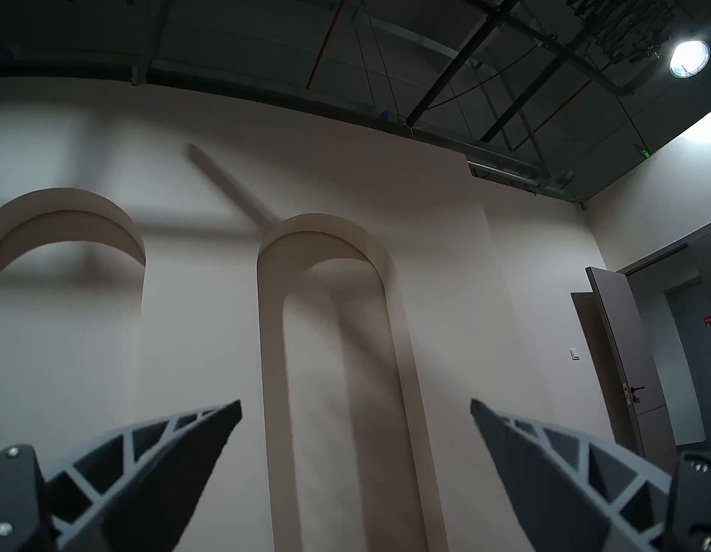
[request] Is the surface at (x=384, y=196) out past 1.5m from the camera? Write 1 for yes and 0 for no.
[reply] 1
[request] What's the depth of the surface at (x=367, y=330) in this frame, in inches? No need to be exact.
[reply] Estimated at 81in.
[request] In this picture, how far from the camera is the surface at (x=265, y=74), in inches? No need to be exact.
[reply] Somewhere near 147in.
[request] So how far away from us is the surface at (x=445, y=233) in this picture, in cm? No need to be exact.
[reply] 242cm from the camera.
